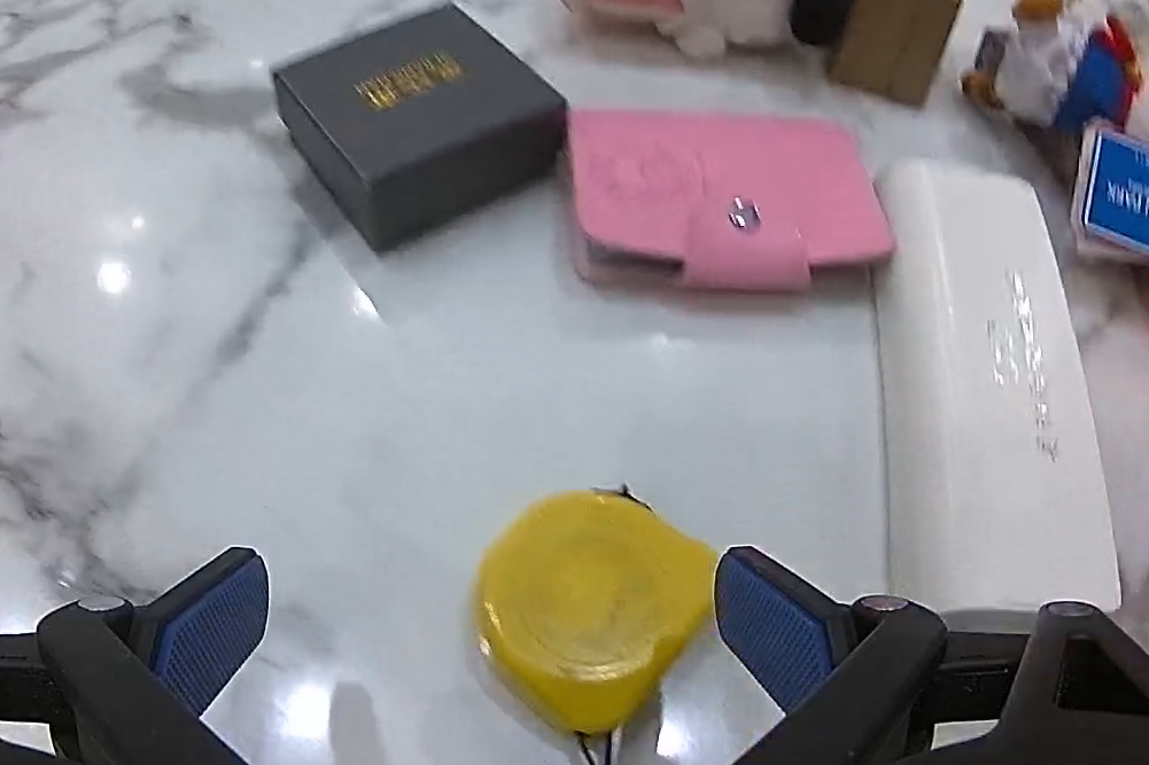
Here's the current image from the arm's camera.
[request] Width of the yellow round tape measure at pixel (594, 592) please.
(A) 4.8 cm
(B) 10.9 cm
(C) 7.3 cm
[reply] (A) 4.8 cm
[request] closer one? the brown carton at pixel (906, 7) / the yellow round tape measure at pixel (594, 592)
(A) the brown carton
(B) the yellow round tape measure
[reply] (B) the yellow round tape measure
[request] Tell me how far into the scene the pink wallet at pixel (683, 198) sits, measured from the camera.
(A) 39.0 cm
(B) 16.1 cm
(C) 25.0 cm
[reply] (C) 25.0 cm
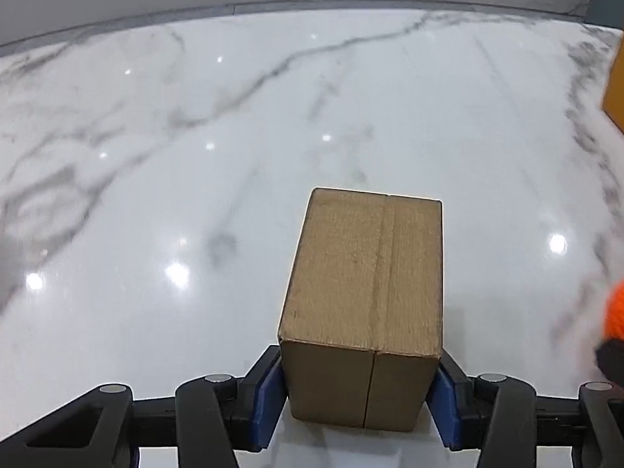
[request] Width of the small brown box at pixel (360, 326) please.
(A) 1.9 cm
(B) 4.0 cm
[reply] (B) 4.0 cm
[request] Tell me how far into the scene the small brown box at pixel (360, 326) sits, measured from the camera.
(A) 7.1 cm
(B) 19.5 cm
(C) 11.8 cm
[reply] (C) 11.8 cm
